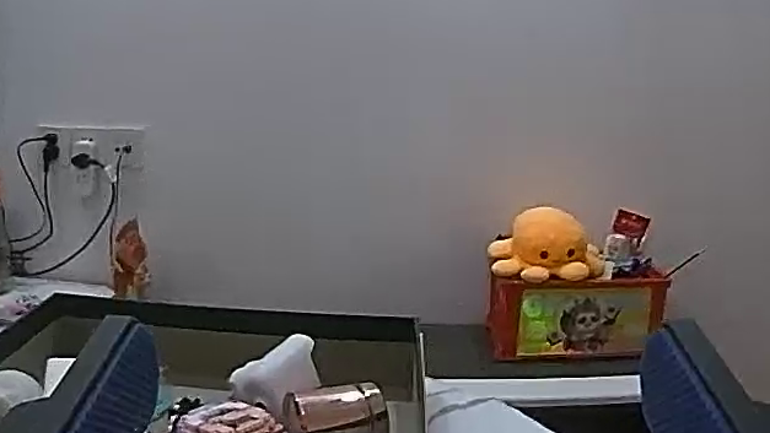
Tapping the copper can @ (344, 407) on its left side as the camera sees it: will that move the copper can @ (344, 407) away from the orange plush @ (548, 247)? no
After exchanging the positions of the copper can @ (344, 407) and the orange plush @ (548, 247), would the camera see the orange plush @ (548, 247) as the more distant of the two? no
Turn the picture a quarter turn counterclockwise: would the copper can @ (344, 407) be above or below the orange plush @ (548, 247)? below
A rangefinder aimed at the orange plush @ (548, 247) accidentally measured the copper can @ (344, 407) instead. Is the resulting reading for the orange plush @ (548, 247) too low or too high? too low
